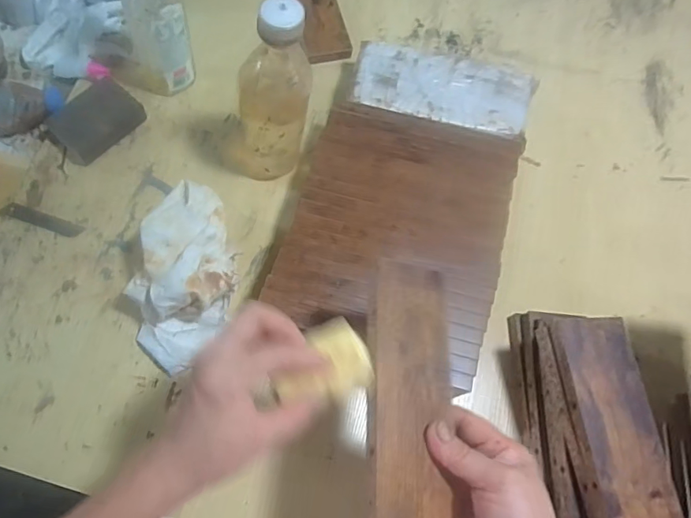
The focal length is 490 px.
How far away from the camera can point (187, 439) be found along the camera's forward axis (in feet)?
0.964

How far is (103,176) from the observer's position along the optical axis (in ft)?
1.843

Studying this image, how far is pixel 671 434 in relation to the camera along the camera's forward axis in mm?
494

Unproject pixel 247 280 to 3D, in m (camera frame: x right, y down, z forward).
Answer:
(-0.114, 0.025, 0.541)

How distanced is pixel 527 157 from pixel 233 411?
1.683 ft

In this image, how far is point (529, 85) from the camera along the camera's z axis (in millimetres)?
623

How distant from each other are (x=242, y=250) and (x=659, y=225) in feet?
1.648

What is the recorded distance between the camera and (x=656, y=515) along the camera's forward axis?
0.422 meters

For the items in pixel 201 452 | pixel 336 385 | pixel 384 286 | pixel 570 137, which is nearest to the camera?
pixel 201 452

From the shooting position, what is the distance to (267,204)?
58.2 centimetres

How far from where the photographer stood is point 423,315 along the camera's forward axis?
375 millimetres

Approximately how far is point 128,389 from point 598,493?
43.3cm

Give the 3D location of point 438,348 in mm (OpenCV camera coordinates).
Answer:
(65, 67, 372)

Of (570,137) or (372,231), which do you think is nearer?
(372,231)

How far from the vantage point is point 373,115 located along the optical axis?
0.574 m

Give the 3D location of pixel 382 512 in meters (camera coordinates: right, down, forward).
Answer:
(0.021, 0.162, 0.310)

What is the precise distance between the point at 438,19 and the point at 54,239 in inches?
23.34

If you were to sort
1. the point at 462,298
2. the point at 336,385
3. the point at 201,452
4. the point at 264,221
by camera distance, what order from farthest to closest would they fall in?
the point at 264,221, the point at 462,298, the point at 336,385, the point at 201,452

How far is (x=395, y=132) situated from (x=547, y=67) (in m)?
0.284

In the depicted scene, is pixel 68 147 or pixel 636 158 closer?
pixel 68 147

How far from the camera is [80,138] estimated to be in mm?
546

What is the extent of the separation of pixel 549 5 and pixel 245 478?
748 mm

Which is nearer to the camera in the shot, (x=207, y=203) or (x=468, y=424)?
(x=468, y=424)
